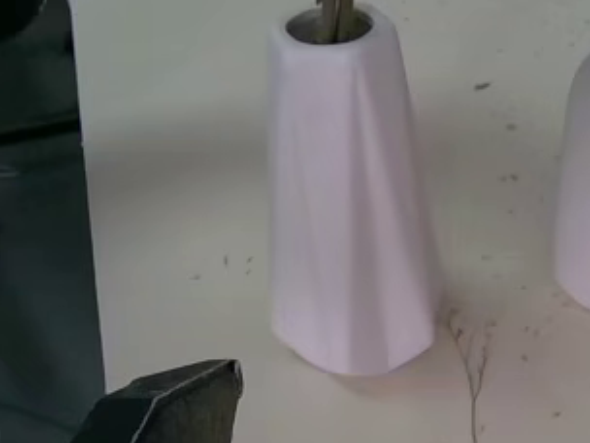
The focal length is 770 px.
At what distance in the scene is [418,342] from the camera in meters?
0.321

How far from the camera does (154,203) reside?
0.448m

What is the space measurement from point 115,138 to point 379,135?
0.274m

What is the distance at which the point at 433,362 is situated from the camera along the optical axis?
0.332 metres

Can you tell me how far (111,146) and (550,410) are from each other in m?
0.314

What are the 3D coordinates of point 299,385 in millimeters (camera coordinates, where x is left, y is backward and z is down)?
(-2, -332, 71)

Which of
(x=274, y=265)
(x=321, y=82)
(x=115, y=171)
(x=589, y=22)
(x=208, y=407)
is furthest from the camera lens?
(x=589, y=22)

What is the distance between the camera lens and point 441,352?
0.335m

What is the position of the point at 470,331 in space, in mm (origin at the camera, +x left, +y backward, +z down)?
(-80, -342, 50)

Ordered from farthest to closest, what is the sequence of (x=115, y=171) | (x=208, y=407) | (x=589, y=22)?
(x=589, y=22) > (x=115, y=171) > (x=208, y=407)

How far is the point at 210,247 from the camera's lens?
410 millimetres

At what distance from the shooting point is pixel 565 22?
558 mm

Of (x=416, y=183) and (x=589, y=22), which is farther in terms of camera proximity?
(x=589, y=22)

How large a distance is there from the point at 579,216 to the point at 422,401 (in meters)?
0.105

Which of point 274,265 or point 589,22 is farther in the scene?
point 589,22

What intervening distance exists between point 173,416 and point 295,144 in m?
0.202

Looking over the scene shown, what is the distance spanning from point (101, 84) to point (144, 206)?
0.151 m

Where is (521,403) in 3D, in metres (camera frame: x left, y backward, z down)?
(-0.095, -0.308, 0.076)

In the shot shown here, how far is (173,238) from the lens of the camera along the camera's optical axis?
42.0 cm

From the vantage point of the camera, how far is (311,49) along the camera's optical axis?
259mm

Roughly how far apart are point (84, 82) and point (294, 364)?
0.310 meters

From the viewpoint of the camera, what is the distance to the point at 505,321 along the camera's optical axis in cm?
34.4
